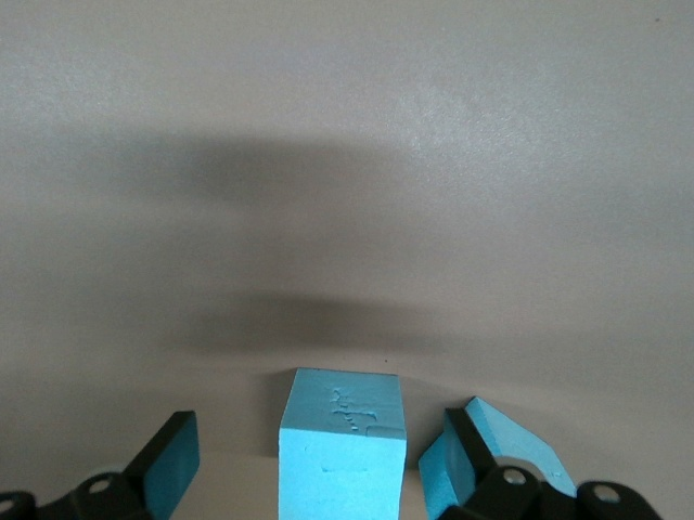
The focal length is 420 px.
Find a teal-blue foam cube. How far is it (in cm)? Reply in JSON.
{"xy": [343, 438], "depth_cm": 20.2}
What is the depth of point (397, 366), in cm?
24.9
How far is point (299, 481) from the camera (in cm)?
20.8
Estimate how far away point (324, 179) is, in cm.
22.2
